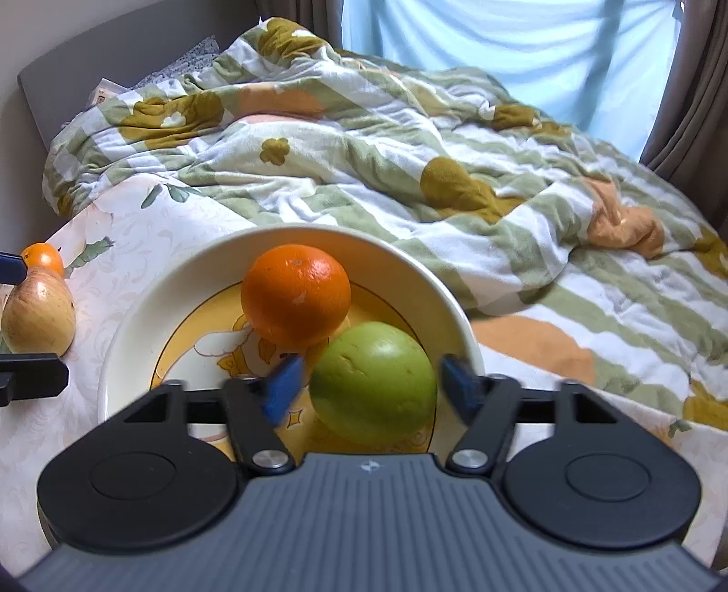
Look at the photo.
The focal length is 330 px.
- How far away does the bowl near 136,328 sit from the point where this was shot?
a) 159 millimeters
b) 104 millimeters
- a) 159 millimeters
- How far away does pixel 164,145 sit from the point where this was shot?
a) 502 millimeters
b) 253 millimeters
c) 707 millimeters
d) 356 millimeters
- c) 707 millimeters
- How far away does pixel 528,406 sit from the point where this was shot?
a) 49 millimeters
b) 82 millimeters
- b) 82 millimeters
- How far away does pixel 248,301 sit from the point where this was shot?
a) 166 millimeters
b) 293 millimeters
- a) 166 millimeters
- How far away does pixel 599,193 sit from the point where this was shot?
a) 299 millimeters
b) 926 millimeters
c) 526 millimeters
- c) 526 millimeters
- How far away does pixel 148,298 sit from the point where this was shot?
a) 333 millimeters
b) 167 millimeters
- b) 167 millimeters
